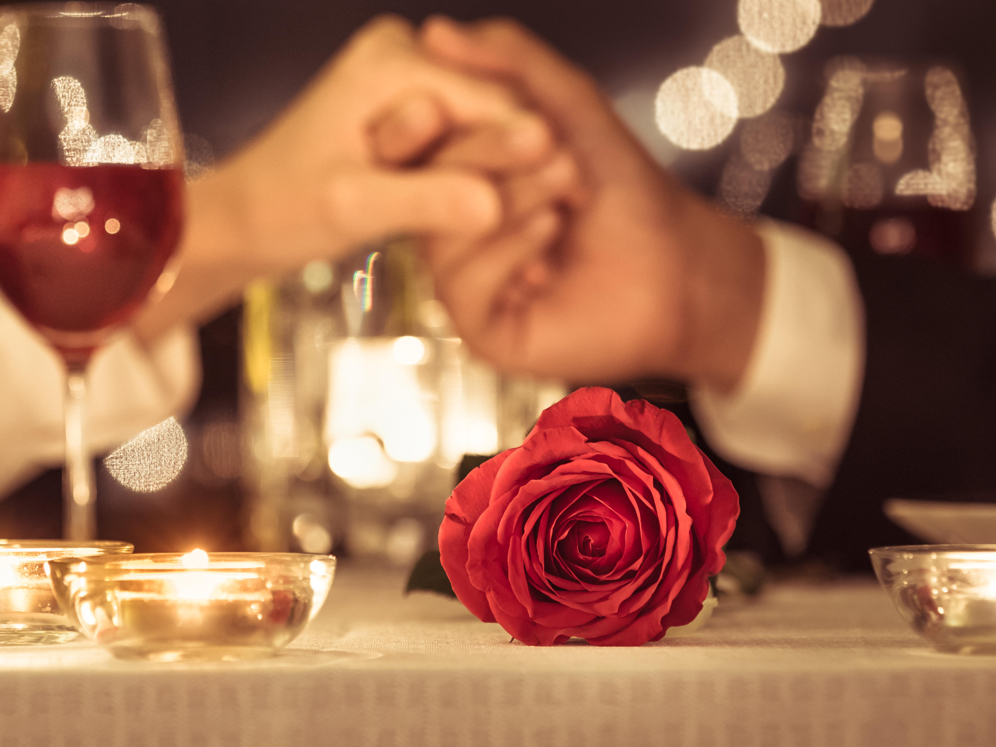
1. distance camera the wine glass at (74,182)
about 86.8 cm
